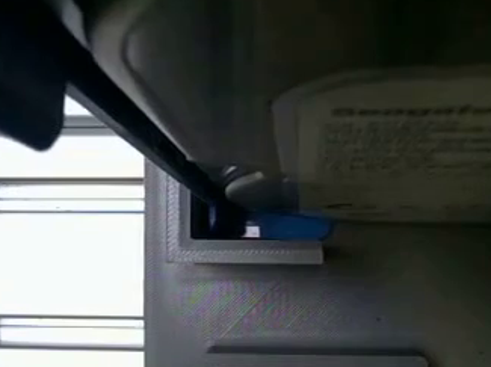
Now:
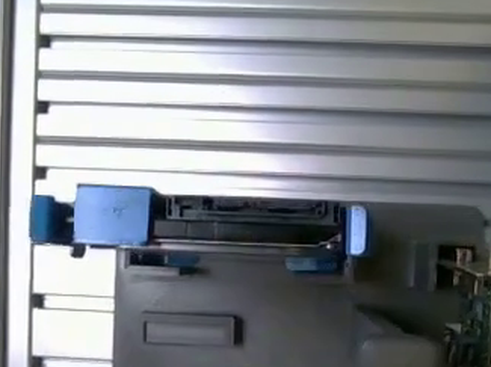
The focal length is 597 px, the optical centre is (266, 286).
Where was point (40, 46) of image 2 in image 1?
out of view
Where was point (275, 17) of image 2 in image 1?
out of view
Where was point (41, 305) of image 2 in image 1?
out of view
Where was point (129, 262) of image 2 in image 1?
[189, 230]
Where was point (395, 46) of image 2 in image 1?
out of view
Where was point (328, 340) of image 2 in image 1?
out of view
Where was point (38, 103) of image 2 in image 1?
out of view
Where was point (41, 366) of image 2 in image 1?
out of view
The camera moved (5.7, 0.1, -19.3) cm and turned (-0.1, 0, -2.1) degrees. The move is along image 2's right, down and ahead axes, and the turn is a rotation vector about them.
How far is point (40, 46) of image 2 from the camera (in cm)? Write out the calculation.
In image 1: out of view, so can't triangulate
Estimated depth ≈ 35.8 cm
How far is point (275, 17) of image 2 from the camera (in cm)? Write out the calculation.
In image 1: out of view, so can't triangulate
Estimated depth ≈ 35.1 cm
